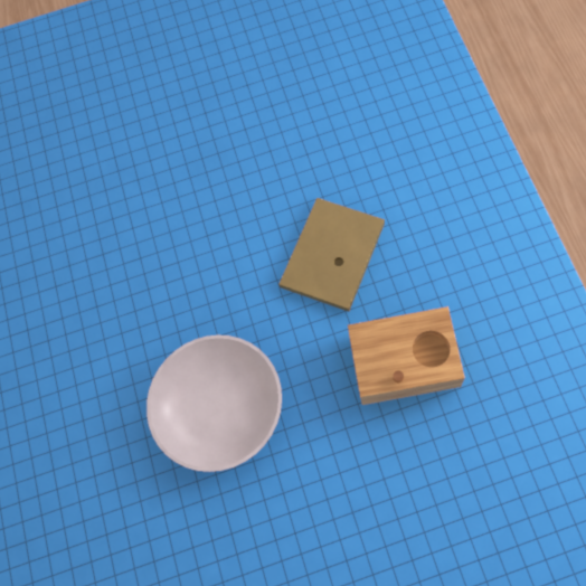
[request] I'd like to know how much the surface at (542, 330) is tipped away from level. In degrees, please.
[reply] Roughly 0°
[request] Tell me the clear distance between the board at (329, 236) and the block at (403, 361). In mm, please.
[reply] Roughly 24 mm
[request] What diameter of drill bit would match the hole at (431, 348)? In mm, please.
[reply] Roughly 33 mm
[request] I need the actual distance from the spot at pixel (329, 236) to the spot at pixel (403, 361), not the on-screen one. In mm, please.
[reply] Roughly 152 mm
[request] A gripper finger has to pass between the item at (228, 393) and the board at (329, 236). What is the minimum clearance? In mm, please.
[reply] Roughly 67 mm
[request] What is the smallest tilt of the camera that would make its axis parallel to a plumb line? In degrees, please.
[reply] Roughly 21°
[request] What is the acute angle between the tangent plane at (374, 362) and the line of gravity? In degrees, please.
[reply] Roughly 90°
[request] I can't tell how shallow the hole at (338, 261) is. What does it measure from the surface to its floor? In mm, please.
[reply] Roughly 6 mm
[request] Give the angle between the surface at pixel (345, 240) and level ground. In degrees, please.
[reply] Roughly 0°
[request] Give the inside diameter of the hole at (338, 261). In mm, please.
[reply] Roughly 10 mm
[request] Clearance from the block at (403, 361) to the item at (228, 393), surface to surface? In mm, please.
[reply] Roughly 68 mm
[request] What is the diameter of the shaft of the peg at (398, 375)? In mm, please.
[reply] Roughly 9 mm
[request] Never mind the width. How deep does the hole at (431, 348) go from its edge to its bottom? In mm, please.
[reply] Roughly 14 mm
